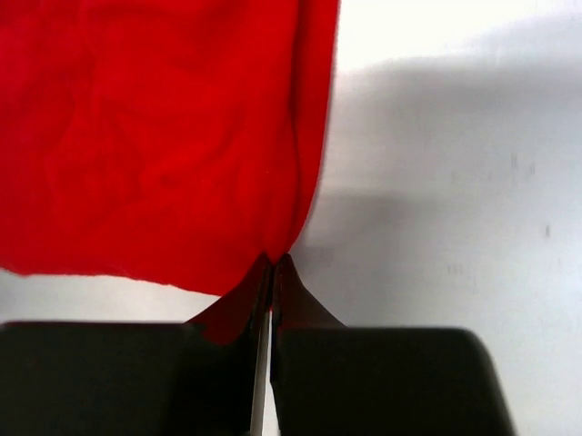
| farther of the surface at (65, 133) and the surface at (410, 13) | the surface at (65, 133) |
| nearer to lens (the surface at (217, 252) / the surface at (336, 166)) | the surface at (336, 166) |
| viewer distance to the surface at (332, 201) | 13.7 cm |
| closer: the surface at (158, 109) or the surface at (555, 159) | the surface at (555, 159) |
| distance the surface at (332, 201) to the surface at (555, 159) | 7.4 cm |
